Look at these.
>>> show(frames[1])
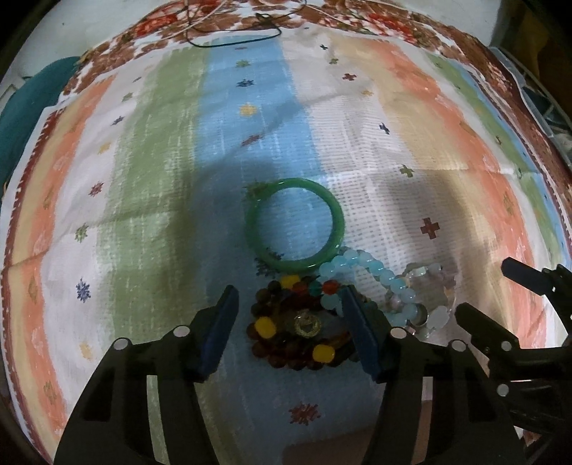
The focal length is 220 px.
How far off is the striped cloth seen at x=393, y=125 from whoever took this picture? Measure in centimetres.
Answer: 20.8 centimetres
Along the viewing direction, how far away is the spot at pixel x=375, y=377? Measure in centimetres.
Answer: 6.0 centimetres
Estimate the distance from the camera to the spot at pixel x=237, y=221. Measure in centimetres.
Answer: 16.6 centimetres
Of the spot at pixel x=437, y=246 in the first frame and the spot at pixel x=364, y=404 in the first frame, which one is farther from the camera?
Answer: the spot at pixel x=437, y=246 in the first frame
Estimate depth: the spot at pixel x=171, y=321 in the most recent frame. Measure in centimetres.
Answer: 13.7 centimetres
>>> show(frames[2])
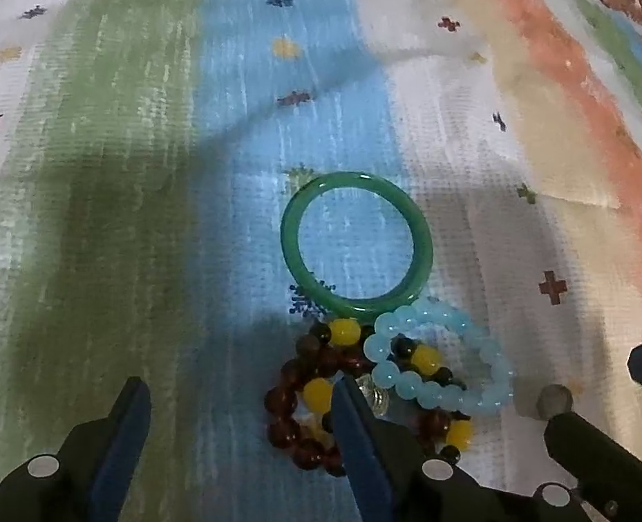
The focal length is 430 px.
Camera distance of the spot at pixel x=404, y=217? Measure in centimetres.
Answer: 21.7 centimetres
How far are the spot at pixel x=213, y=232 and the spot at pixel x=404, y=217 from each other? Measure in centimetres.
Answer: 9.6 centimetres
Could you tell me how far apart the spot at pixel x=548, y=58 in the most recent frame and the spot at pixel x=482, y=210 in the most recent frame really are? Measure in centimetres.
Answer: 25.4 centimetres
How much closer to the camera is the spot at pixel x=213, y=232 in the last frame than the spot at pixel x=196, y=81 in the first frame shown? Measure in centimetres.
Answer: 4.0 centimetres
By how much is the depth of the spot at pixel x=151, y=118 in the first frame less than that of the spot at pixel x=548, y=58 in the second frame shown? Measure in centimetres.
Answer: 14.4 centimetres
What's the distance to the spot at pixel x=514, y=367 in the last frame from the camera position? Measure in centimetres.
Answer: 19.6 centimetres
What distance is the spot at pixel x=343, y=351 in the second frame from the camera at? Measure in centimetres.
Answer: 17.7 centimetres
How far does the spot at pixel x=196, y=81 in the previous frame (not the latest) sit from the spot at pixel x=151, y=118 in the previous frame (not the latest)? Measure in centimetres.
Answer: 8.6 centimetres
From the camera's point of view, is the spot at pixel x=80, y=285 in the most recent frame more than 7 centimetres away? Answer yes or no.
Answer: yes
